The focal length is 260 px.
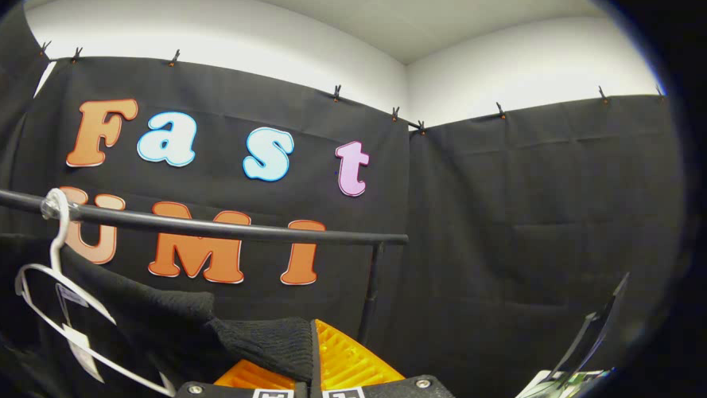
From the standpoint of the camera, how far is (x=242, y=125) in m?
0.97

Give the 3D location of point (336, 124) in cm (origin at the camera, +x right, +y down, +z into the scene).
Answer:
(-7.6, -43.9, 127.4)

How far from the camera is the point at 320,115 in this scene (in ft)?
4.02

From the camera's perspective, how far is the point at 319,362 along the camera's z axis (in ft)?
0.28

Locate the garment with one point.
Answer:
[262, 342]

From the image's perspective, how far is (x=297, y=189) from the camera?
1.07m

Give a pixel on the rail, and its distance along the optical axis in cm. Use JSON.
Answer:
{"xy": [174, 223], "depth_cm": 20.5}

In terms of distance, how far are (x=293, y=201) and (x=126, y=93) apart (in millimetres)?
948

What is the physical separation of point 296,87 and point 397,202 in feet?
2.93

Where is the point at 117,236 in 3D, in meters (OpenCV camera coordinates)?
(-0.831, 0.158, 0.606)

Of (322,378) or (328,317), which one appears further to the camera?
(328,317)

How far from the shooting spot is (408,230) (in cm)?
146.4

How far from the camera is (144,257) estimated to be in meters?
0.66

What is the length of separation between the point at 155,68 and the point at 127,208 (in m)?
0.74

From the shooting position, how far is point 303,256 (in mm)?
1049

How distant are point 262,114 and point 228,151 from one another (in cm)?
26.4

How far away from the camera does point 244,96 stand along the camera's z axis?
0.99 meters

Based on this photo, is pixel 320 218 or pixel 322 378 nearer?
pixel 322 378

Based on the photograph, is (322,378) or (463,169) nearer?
(322,378)
